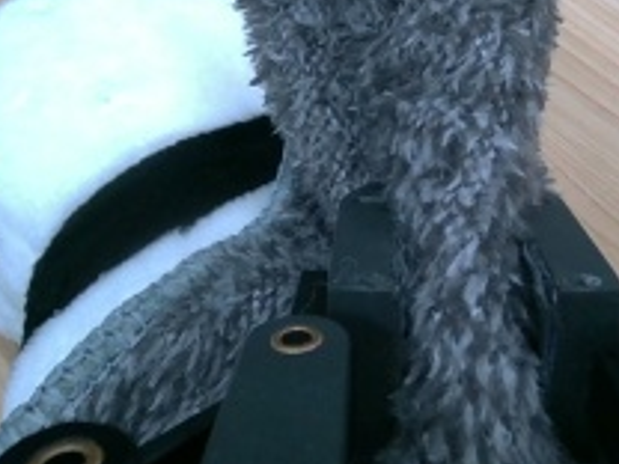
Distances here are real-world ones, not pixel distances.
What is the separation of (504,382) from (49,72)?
0.164 metres

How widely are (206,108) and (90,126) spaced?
3.1cm

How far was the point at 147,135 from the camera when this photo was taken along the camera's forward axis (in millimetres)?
174

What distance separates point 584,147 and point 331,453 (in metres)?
0.253

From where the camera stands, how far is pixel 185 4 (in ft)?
0.642

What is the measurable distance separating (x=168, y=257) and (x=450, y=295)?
93 mm

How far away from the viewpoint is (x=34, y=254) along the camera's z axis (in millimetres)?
188

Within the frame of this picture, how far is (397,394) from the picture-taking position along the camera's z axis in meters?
0.076

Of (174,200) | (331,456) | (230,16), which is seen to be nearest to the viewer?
(331,456)

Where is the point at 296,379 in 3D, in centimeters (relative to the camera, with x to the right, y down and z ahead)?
(-0.1, 1.4, 6.4)

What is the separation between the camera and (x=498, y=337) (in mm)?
73

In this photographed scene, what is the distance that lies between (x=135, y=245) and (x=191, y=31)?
69 millimetres

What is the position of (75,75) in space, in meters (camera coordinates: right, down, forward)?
(-0.064, -0.044, 0.187)

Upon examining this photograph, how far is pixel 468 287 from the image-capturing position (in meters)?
0.074

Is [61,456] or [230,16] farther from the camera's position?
[230,16]

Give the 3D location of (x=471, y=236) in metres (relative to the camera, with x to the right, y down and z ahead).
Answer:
(0.020, 0.001, 0.076)

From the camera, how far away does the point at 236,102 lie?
0.176 m

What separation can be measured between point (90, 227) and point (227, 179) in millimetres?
34

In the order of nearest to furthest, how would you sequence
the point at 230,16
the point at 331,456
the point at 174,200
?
the point at 331,456 → the point at 174,200 → the point at 230,16

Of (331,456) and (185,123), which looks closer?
(331,456)

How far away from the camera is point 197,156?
167 mm

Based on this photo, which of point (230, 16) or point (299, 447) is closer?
point (299, 447)

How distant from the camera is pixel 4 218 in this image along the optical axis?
0.191 metres
